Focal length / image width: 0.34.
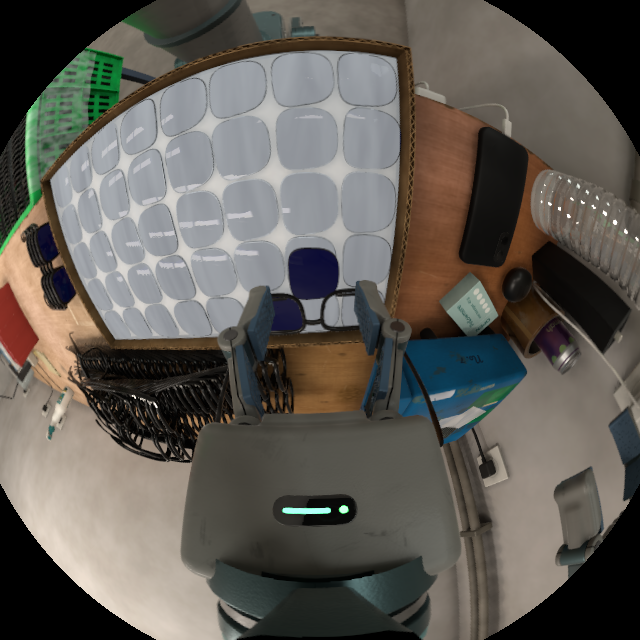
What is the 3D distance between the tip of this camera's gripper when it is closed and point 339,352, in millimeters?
161

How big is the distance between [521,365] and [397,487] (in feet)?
0.96

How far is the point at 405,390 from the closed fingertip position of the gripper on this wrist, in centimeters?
12.4

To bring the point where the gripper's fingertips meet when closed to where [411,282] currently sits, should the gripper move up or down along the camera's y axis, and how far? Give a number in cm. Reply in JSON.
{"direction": "up", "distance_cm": 3.4}

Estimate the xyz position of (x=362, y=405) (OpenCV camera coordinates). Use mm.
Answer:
(68, 136, 323)

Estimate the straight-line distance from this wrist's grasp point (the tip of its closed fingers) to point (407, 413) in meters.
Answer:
0.15

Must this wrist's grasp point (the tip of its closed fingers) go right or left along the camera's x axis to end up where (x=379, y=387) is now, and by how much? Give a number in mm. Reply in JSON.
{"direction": "right", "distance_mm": 26}

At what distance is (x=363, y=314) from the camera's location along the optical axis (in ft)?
0.41

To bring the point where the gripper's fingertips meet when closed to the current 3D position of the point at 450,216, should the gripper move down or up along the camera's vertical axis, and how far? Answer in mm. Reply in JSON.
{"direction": "up", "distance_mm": 95}

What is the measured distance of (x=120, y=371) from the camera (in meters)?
0.24

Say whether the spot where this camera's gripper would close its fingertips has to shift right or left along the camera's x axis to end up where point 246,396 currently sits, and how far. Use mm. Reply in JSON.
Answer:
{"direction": "left", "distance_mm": 24}

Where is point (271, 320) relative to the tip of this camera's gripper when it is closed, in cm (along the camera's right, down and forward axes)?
(-2.8, 0.8, 0.6)

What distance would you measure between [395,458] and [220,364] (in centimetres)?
23.2

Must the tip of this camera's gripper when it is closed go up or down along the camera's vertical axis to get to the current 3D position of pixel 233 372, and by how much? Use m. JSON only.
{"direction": "down", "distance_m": 0.029}

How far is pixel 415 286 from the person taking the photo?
0.732ft

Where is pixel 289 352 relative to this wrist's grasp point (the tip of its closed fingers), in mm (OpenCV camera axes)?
(-36, 50, 147)

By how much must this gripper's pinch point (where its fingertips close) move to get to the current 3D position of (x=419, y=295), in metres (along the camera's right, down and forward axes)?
(0.119, -0.021, 0.095)

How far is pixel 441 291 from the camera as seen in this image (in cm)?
22.8

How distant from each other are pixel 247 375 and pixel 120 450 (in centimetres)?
94.0

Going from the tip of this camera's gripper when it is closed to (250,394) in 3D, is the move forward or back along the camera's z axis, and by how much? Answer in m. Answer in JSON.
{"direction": "back", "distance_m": 0.060}
